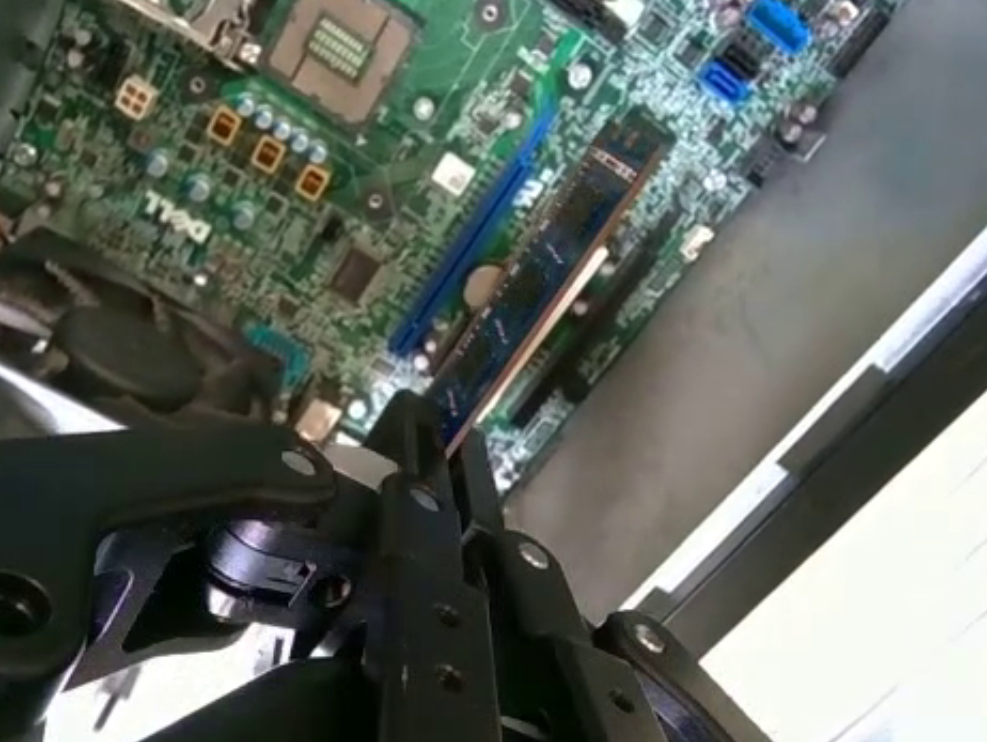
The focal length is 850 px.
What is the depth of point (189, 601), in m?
0.11
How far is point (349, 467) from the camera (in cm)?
13.0
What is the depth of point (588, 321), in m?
0.34
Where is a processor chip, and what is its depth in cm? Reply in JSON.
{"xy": [342, 43], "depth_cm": 29.4}
